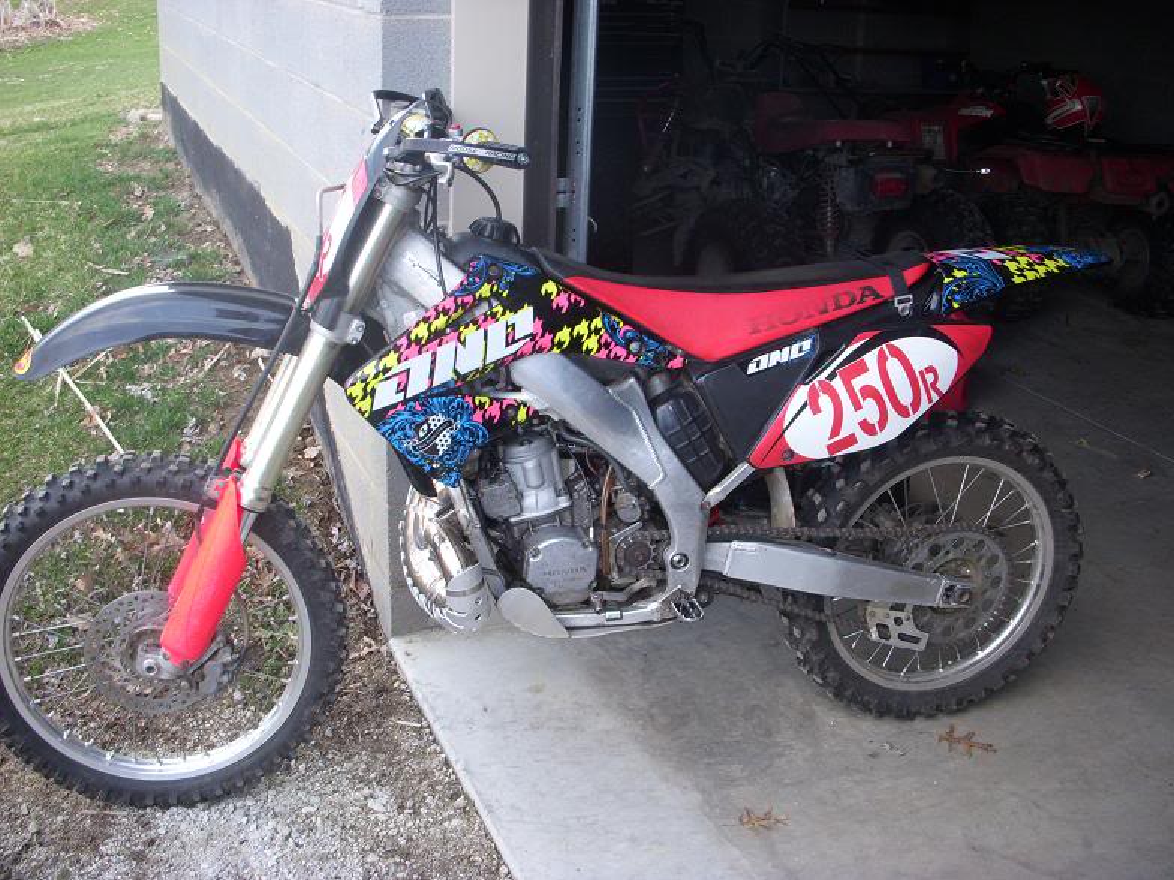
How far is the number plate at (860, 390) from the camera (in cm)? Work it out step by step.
Edges: (787, 445), (959, 355)
Actual size ≈ 35.2 cm
Apparent size = √((959 − 787)² + (445 − 355)²) = 194 px
Focal length ≈ 1290 px
Depth = focal length × actual size ÷ apparent size = 1290 × 35.2 ÷ 194 = 234.1 cm
